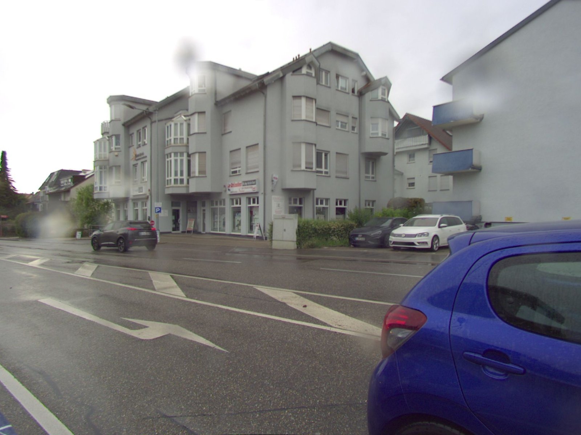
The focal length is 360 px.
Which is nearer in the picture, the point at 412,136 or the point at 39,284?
the point at 39,284

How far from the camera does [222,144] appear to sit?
25712 mm

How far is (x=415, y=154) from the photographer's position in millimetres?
40492

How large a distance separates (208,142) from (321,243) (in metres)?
12.4

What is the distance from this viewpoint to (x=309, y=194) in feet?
79.9

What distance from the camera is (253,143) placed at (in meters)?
22.9

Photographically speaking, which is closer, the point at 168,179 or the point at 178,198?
the point at 168,179

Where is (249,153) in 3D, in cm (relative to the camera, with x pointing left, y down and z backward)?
(267, -406, -2338)

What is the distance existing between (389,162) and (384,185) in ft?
6.59

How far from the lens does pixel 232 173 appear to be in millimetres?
25293

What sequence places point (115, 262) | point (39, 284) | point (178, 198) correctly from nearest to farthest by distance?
point (39, 284)
point (115, 262)
point (178, 198)

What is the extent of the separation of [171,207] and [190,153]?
5.40m

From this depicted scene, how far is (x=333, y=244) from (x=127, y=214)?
22.3 m

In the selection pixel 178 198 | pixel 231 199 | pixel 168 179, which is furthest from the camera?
pixel 178 198

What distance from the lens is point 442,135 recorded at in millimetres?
40872

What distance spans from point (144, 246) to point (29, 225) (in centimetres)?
3006

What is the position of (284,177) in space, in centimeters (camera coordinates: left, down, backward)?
(42, -241, -2245)

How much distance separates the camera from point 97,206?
38.4m

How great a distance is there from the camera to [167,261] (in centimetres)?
1310

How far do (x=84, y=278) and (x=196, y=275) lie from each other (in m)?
2.92

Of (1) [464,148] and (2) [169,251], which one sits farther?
(1) [464,148]

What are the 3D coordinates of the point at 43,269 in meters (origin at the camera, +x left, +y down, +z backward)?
(7.79, 1.61, -10.86)

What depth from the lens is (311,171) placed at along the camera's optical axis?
22700 millimetres
